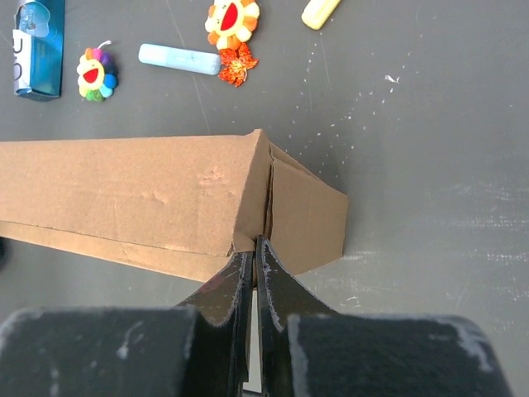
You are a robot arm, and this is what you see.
In the pointing direction, the distance still to close between the jaws and the blue marker near [177, 58] is 11.7 in.
The distance from the fingertips to the yellow marker near [312, 16] is 10.5 in.
Along where the gripper points, the separation between its tips and the cardboard near [169, 206] is 0.5 in.
The left/right gap between the gripper fingers and the cardboard near [169, 206] measures 1.5 in to the left.
